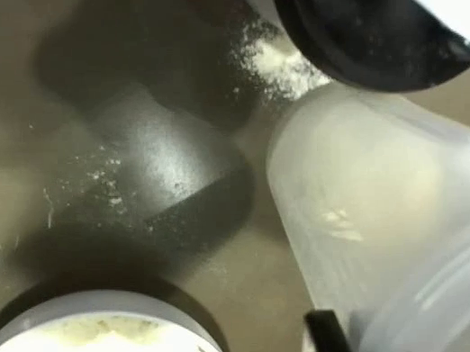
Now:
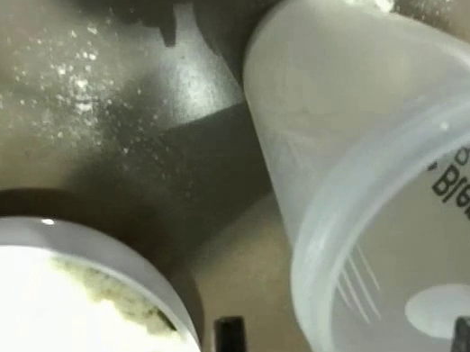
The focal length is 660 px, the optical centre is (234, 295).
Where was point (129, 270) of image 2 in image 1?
[172, 318]
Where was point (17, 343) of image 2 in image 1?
out of view
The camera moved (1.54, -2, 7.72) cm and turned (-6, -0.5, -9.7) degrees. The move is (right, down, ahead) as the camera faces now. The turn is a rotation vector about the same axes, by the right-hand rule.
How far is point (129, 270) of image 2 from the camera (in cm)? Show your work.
Same point in image 1: (172, 318)
Lens distortion: small
Without the rotation = (172, 318) rotated by (6, 0.5, 9.7) degrees = (180, 239)
Disparity in x = 180 − 129 = 51 px
Pixels from centre = 180 − 234 = -54 px
Depth = (focal length × move right − pixels from centre × move ahead) / disparity = (660 × 1.54 − (-54) × 7.72) / 51 = (1016.4 − (-416.88)) / 51 = 1433.28 / 51 = 28.1 cm
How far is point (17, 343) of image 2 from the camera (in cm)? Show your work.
Same point in image 1: out of view, so can't triangulate
Depth ≈ 29.1 cm
